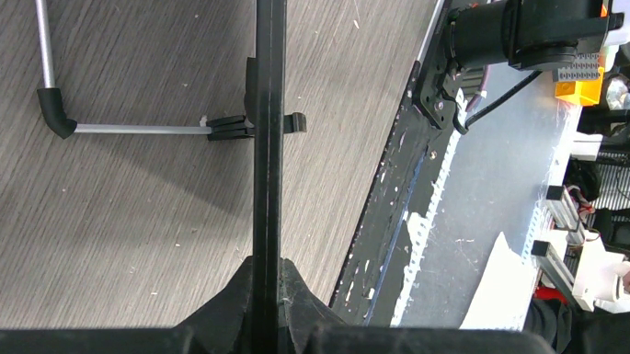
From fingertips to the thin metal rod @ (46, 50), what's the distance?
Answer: 161 millimetres.
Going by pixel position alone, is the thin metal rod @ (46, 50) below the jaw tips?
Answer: No.
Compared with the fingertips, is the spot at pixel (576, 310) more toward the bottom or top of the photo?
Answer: Bottom.
